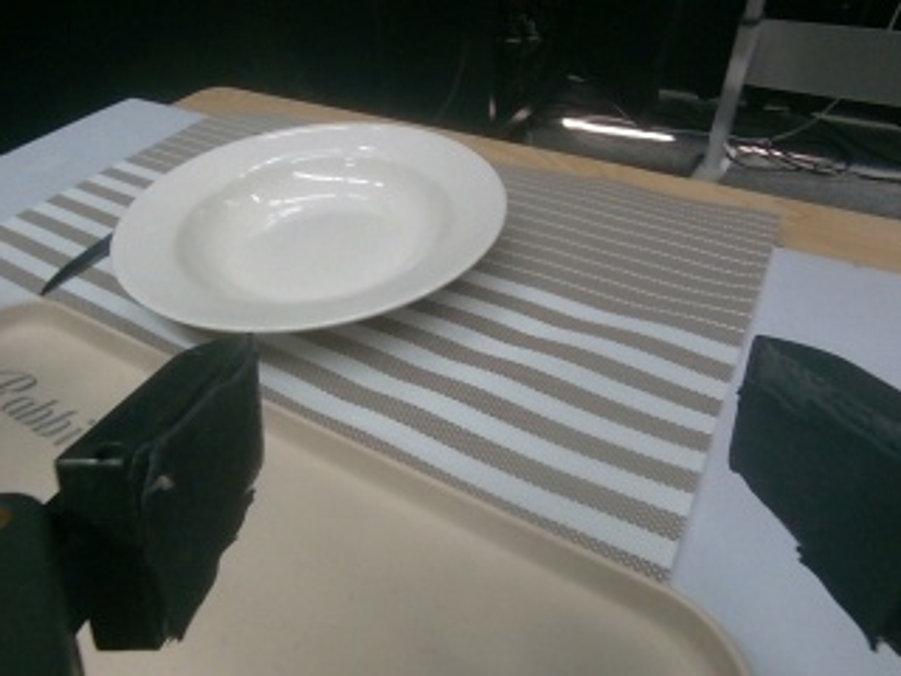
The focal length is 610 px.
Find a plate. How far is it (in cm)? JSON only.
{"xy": [305, 229], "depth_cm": 37.2}
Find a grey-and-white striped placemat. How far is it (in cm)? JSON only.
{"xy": [539, 384], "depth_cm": 27.7}
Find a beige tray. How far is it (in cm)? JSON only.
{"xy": [384, 578], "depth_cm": 21.2}
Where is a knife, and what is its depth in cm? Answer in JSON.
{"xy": [74, 266], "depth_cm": 36.6}
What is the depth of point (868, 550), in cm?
6.9
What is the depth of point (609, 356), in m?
0.288
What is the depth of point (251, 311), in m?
0.285
